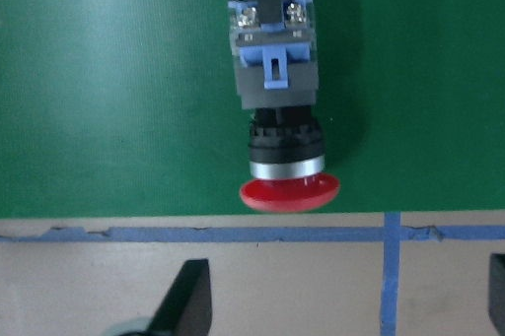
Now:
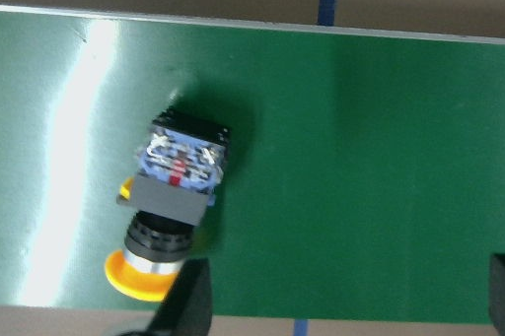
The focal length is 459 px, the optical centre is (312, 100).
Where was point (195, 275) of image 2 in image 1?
on the gripper
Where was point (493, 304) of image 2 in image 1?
on the gripper
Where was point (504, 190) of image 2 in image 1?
out of view
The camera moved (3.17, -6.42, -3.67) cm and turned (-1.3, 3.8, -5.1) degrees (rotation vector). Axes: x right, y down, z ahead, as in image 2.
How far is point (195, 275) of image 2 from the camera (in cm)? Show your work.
In image 1: it moves with the camera, so can't triangulate
Estimated depth ≈ 13.3 cm
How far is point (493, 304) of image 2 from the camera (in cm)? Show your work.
In image 1: it moves with the camera, so can't triangulate
Estimated depth ≈ 14.1 cm
